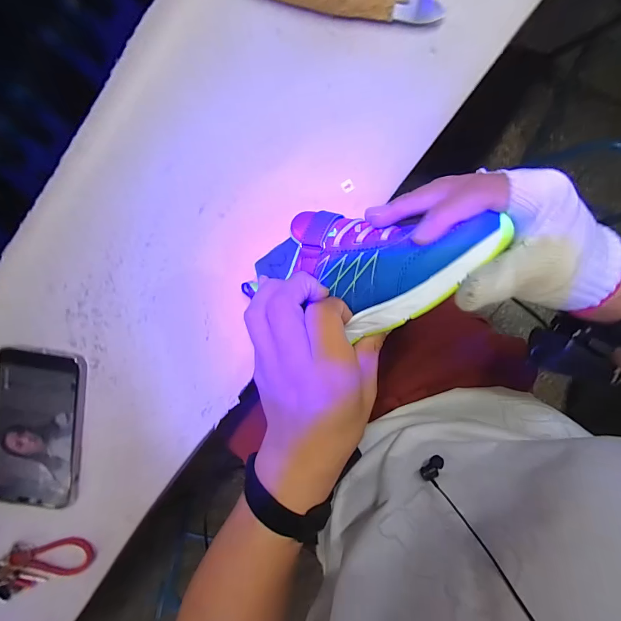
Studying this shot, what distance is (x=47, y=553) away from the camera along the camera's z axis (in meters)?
0.34

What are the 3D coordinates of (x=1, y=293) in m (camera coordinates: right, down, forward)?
(-0.296, -0.016, 0.325)

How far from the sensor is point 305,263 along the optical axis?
0.26 m

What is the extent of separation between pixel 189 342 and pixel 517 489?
0.31 metres

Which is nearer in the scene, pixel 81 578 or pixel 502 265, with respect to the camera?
pixel 502 265

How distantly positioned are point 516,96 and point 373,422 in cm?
111.4

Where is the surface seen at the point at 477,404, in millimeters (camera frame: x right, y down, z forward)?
(185, 105, 372)

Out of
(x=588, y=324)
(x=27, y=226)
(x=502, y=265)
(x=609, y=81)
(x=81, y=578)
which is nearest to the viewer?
(x=502, y=265)

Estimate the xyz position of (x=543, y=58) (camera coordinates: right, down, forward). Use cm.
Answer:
(63.3, -68.1, 96.3)

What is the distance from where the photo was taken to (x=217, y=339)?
13.32 inches

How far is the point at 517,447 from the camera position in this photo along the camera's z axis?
300 mm

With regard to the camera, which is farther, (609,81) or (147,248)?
(609,81)

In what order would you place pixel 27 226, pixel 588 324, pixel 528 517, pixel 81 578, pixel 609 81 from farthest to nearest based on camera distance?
1. pixel 609 81
2. pixel 81 578
3. pixel 27 226
4. pixel 588 324
5. pixel 528 517

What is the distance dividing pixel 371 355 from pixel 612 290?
16.4cm

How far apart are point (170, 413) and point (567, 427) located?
39.7 centimetres

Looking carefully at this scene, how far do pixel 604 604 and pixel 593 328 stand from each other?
178 mm

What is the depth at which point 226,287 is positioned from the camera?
329 millimetres

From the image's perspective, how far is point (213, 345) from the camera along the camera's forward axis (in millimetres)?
338

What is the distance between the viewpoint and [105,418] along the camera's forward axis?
33.9 centimetres

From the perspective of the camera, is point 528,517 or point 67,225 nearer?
point 528,517

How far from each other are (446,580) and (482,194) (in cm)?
25.5

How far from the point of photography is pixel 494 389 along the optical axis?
0.38 metres

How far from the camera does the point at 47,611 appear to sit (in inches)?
14.02
